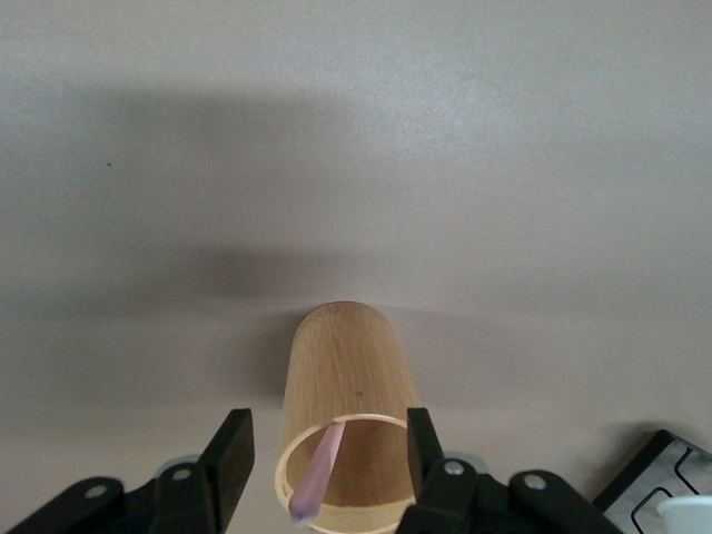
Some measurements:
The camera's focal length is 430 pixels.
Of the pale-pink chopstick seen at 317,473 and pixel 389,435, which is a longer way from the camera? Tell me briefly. Pixel 389,435, I'd say.
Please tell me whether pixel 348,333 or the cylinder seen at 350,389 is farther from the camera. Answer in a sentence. Pixel 348,333 is further away.
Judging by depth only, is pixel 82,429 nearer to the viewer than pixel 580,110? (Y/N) N
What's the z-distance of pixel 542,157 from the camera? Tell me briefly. Maybe 28.5 cm.
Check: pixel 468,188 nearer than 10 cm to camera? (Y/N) N
